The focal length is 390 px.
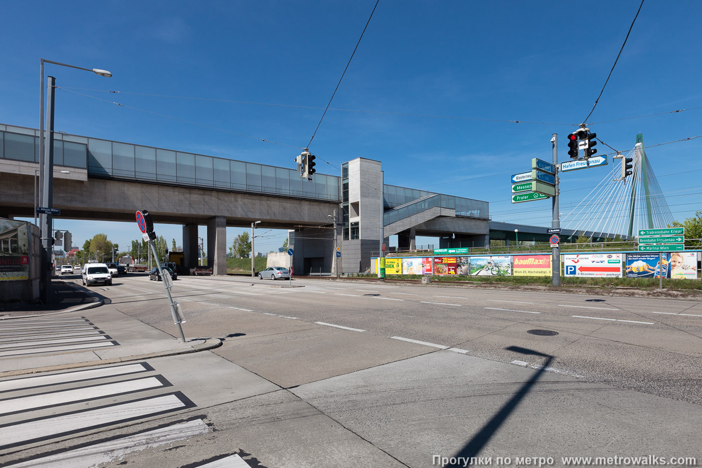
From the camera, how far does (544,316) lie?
11.9 m

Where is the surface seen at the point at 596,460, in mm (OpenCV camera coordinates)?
(2186, 2010, 3453)

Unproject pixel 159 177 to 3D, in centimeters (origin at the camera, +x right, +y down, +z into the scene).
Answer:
(-2266, -670, 4609)

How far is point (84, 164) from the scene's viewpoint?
40.0 meters

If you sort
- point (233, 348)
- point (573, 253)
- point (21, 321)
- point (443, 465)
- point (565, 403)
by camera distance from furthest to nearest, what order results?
point (573, 253) > point (21, 321) > point (233, 348) > point (565, 403) > point (443, 465)

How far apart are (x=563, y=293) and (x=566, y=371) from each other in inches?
679

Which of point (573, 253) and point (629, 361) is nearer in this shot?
point (629, 361)

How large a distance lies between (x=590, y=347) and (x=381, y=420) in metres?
5.41

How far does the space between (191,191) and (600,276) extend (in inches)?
1736

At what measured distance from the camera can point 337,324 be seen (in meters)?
11.0

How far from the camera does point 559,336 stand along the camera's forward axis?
8805 mm

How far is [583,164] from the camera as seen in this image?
20.3 meters

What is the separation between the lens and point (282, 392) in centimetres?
536

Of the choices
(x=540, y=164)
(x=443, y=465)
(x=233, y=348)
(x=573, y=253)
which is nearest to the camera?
(x=443, y=465)

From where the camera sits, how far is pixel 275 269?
42344 mm

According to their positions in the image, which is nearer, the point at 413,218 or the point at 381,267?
the point at 381,267

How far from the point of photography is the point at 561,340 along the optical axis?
27.2 feet

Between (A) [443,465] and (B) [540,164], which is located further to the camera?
(B) [540,164]

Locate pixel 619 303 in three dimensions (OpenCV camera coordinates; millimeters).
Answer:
(10626, 2746, 15391)

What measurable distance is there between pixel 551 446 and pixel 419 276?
3429 centimetres

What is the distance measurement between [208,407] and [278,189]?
51.2 meters

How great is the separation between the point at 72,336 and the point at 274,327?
498cm

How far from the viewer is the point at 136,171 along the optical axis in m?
44.6
